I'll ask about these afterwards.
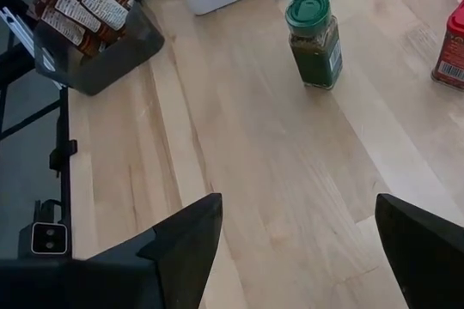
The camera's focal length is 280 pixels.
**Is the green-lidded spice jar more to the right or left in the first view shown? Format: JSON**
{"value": "right"}

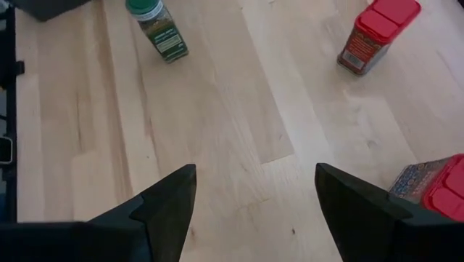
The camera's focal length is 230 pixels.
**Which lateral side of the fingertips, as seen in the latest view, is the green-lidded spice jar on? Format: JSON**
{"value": "left"}

